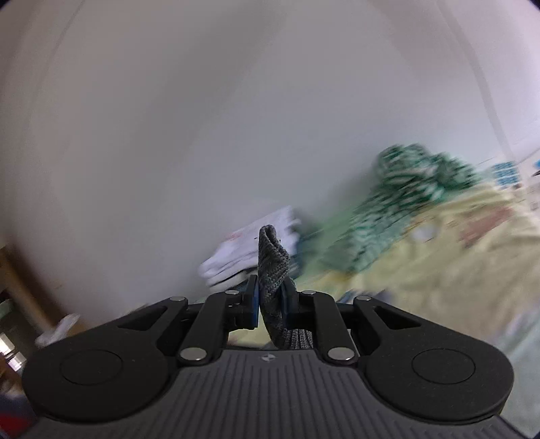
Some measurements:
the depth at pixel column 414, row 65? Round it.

48 centimeters

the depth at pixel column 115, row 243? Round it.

95 centimeters

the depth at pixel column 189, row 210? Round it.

80 centimeters

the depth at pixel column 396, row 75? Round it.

51 centimeters

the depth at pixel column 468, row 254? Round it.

31 centimeters

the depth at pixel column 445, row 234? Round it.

38 centimeters

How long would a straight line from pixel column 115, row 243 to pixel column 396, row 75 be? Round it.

119 centimeters

